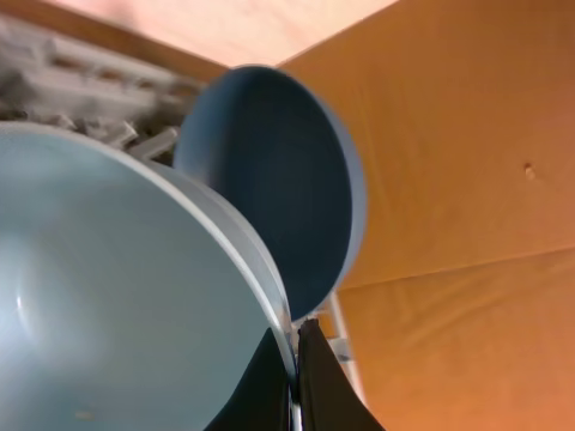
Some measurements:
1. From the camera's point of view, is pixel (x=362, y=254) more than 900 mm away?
No.
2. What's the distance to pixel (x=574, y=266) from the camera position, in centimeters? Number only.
50.8
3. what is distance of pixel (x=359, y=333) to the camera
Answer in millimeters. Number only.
667
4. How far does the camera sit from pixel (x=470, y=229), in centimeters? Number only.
56.5
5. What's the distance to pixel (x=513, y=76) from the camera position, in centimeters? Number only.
51.5
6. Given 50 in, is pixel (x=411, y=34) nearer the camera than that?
Yes.
